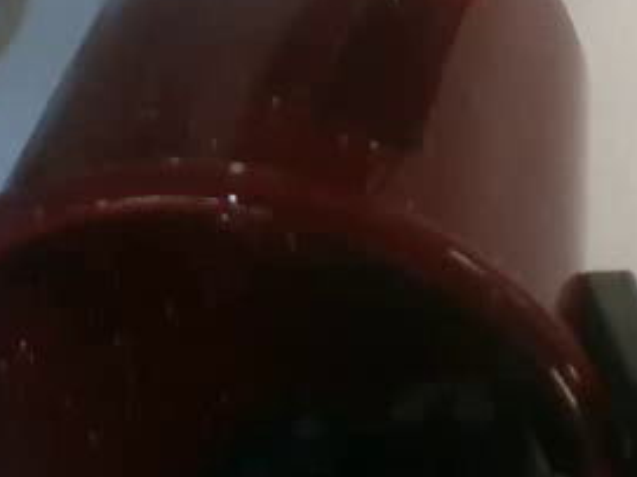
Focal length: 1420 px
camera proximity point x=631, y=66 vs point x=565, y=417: point x=565, y=417
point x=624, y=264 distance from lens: 317 mm
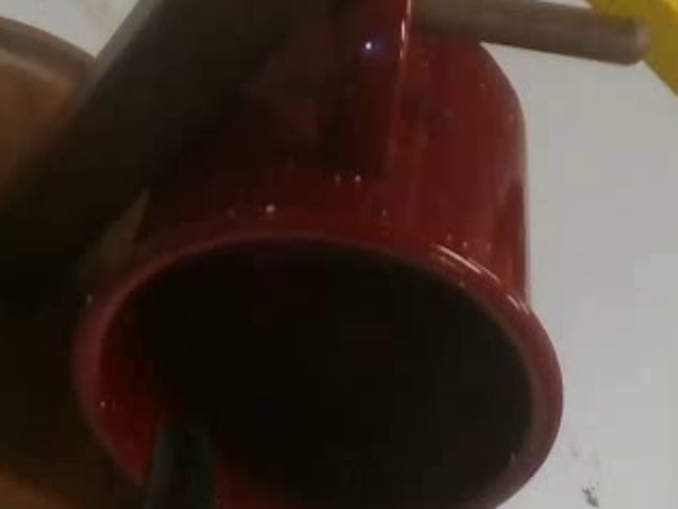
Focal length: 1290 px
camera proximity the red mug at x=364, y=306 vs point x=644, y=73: the red mug at x=364, y=306
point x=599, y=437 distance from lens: 442 mm
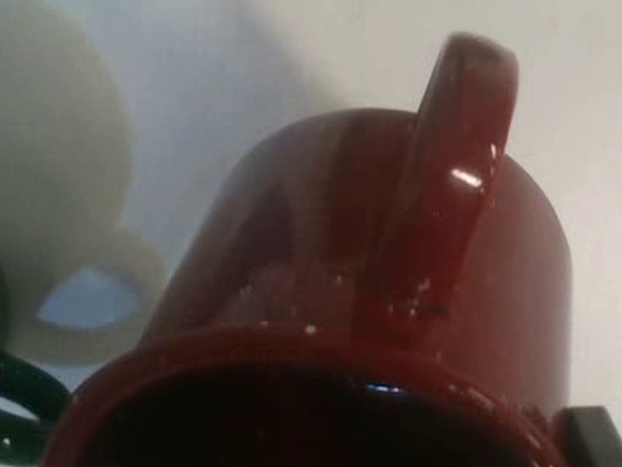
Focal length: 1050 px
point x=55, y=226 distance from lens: 315 mm
